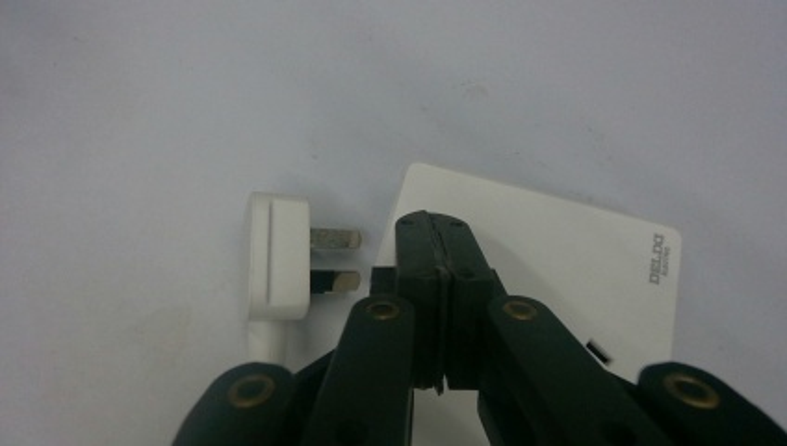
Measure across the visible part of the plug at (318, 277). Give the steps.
Real size ~ 3.3 cm
Edge pixels: (247, 277), (359, 277)
Apparent size = 359 - 247 = 112 px
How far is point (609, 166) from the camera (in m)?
0.147
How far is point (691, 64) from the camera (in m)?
0.157
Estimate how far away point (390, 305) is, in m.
0.074
